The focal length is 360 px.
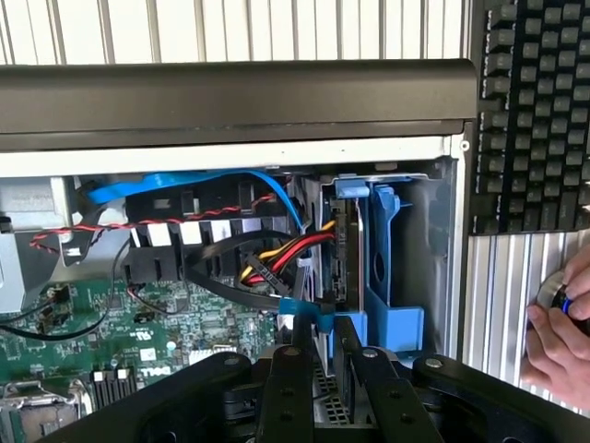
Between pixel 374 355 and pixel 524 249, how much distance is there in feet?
1.167

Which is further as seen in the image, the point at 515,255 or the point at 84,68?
the point at 515,255

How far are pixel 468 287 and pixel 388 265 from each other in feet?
0.688

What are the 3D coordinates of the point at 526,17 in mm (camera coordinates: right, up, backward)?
(197, 177, -304)

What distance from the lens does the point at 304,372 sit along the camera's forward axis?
0.309 feet

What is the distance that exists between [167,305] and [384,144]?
25.2 centimetres

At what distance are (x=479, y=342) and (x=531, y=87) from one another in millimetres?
266

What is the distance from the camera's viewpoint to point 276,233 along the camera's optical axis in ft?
0.748

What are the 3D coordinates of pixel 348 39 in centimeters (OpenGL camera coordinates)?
(4.9, 17.0, -33.0)

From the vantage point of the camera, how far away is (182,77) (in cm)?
16.0

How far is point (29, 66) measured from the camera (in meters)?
0.159

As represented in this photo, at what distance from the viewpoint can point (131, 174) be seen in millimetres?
172

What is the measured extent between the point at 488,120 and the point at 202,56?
0.855 feet

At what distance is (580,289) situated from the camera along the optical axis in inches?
13.95

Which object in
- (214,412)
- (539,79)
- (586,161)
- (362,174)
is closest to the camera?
(214,412)

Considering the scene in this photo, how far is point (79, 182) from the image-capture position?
0.627 feet

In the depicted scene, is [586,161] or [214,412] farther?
[586,161]

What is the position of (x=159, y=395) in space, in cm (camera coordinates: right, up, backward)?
(-3.2, -4.0, -8.4)

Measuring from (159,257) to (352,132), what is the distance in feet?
0.517

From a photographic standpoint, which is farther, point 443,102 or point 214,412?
point 443,102

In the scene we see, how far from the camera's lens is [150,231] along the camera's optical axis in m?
0.241

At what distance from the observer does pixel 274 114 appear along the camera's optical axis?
0.165 m

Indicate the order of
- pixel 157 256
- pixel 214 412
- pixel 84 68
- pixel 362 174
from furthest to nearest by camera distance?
pixel 157 256
pixel 362 174
pixel 84 68
pixel 214 412
